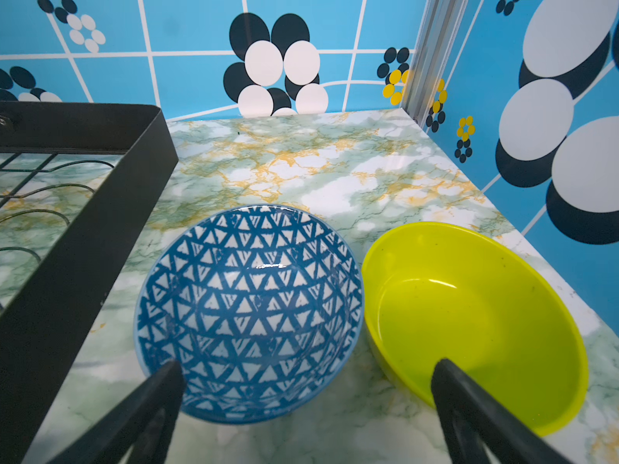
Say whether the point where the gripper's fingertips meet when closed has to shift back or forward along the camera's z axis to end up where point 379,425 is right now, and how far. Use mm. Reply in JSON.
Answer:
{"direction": "forward", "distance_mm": 54}

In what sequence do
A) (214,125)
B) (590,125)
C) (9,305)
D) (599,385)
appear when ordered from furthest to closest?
1. (214,125)
2. (590,125)
3. (599,385)
4. (9,305)

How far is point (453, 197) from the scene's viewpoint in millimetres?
293

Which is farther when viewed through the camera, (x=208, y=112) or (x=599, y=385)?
(x=208, y=112)

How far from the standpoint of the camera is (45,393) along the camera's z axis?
13.8 centimetres

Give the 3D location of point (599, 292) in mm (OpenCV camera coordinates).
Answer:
(269, 53, 251)

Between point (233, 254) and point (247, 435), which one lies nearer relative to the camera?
point (247, 435)

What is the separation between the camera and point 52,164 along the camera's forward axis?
276 millimetres

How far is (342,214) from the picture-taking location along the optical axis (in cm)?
26.1

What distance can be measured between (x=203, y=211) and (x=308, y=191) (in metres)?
0.110

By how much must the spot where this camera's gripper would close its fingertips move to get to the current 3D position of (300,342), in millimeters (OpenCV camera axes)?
(-3, 17, 73)

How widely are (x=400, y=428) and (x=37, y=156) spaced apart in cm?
42.7

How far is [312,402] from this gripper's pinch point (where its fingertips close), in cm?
7.4

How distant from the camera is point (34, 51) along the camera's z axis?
30.9 cm

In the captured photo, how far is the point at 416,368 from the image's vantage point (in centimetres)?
17.1

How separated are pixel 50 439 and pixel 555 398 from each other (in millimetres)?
260

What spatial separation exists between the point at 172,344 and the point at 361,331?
121 mm

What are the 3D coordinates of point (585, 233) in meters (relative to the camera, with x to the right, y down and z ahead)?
(0.264, 0.002, 0.258)

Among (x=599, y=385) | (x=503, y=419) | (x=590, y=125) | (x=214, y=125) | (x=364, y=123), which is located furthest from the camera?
(x=364, y=123)

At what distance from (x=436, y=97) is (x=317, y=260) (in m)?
0.375

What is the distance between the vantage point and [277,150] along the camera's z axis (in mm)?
333

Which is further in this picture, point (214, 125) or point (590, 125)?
point (214, 125)

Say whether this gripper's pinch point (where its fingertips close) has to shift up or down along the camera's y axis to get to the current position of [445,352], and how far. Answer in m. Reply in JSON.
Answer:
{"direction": "down", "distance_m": 0.027}

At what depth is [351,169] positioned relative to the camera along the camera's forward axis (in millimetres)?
314

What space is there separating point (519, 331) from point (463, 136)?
29.0 centimetres

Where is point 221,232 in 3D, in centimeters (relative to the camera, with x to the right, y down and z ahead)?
(-6.4, 0.1, 18.8)

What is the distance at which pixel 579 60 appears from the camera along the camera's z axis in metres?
0.245
